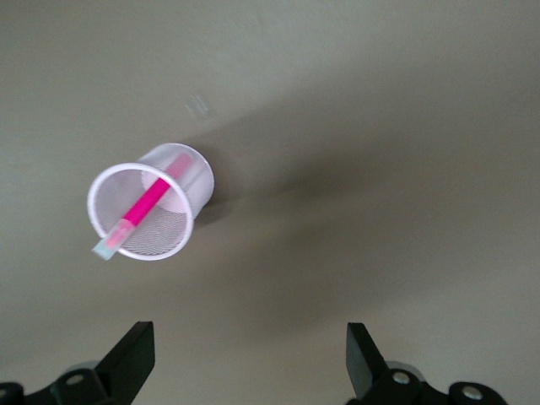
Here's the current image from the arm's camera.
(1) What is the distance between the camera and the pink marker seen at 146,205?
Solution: 30.0 centimetres
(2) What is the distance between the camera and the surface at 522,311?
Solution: 40.9 centimetres
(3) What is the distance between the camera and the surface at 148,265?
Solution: 41.1 centimetres
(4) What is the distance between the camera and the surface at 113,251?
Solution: 28.0 centimetres
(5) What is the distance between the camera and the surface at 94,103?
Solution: 33.7 centimetres
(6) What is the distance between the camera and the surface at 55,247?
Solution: 40.8 centimetres
